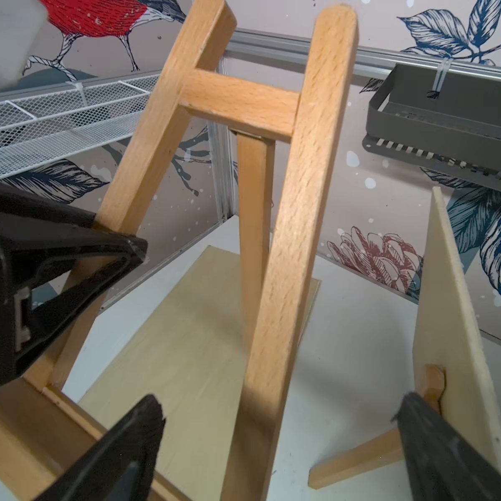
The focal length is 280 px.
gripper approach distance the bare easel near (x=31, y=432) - 0.9 inches
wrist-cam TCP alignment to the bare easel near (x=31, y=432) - 4.9 inches left, then 2.0 inches down
